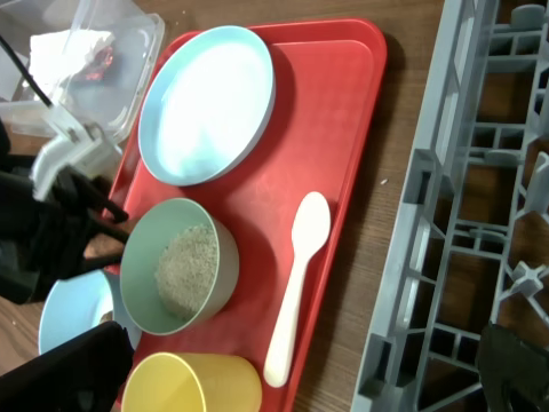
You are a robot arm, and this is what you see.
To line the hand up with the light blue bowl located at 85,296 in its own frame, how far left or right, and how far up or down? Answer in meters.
left by 0.238; down by 0.188
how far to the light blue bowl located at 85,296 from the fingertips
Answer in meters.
0.394
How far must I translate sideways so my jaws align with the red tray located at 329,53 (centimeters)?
right by 2.5
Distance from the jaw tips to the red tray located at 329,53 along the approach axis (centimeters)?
31.2
